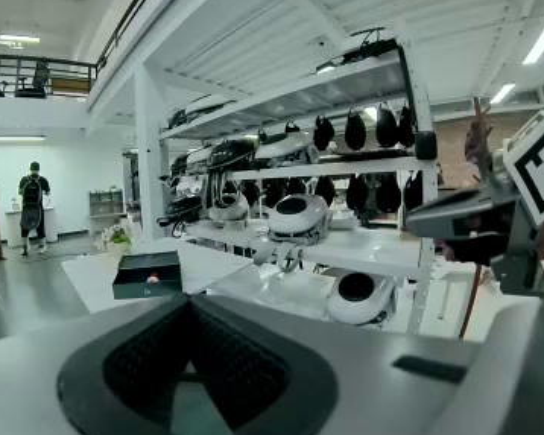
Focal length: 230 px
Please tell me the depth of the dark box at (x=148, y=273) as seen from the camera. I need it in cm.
Looks like 79.2 centimetres.
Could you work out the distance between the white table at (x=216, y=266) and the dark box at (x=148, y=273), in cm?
I'd say 30.0 centimetres.
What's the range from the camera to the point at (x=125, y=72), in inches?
It's roughly 75.5 inches from the lens.
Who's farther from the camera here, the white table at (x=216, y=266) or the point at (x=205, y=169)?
The point at (x=205, y=169).
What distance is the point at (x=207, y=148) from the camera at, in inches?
The point at (x=207, y=148) sits about 64.2 inches away.
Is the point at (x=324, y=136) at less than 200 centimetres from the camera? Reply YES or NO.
YES
